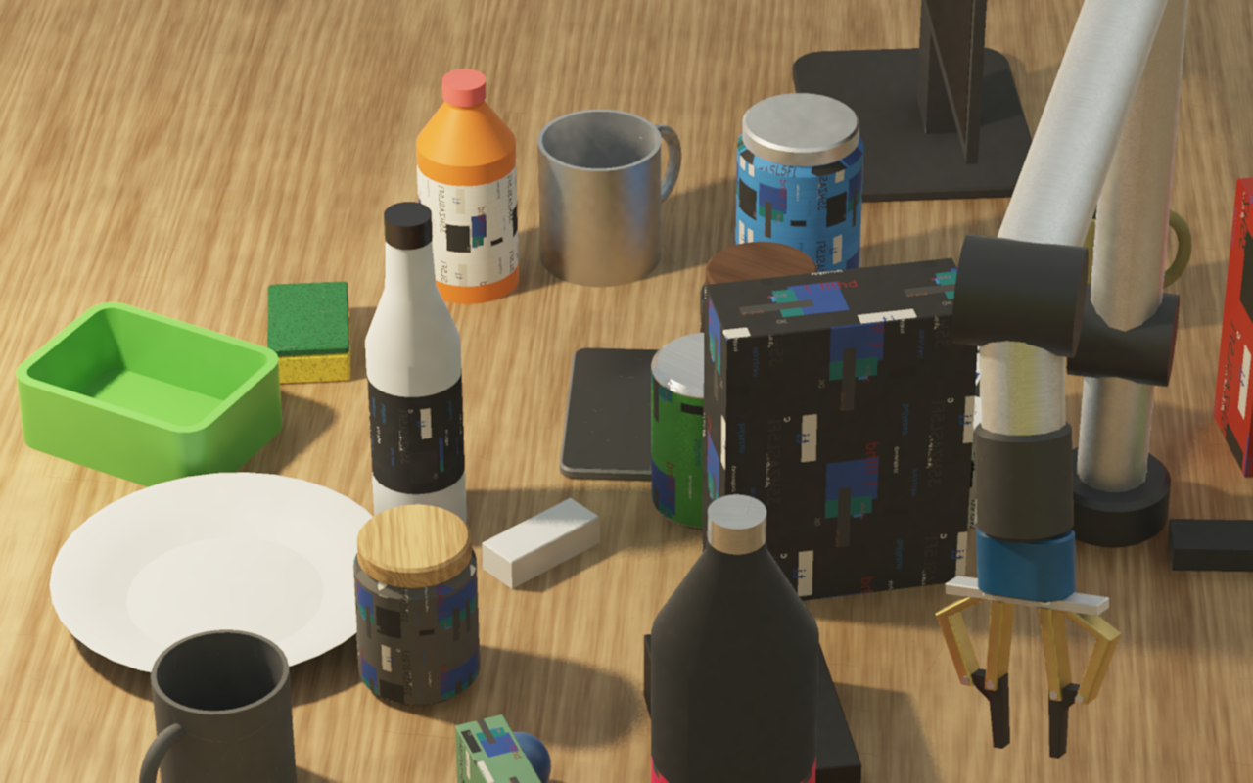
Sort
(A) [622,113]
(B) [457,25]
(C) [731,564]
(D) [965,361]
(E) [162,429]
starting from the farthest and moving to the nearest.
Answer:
(B) [457,25] > (A) [622,113] > (E) [162,429] > (D) [965,361] > (C) [731,564]

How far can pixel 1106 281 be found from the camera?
2.315 meters

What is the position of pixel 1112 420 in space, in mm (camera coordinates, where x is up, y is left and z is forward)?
(-18, -308, 2367)

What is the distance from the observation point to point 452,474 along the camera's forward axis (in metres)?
2.394

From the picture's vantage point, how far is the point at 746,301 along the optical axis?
7.459 ft

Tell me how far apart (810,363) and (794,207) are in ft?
1.070

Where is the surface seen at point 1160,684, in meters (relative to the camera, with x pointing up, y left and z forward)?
(-0.179, -0.327, 2.289)

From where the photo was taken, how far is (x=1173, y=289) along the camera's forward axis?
8.746 feet

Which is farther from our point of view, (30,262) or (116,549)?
(30,262)

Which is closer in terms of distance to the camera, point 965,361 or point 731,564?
point 731,564

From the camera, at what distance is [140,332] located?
2552 mm

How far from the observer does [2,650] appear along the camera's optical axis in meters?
2.321

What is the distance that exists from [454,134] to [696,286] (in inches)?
8.41

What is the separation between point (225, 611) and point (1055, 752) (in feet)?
1.924

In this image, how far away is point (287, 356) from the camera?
8.387 feet

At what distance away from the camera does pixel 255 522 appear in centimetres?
241.9

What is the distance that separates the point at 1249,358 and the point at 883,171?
434 millimetres
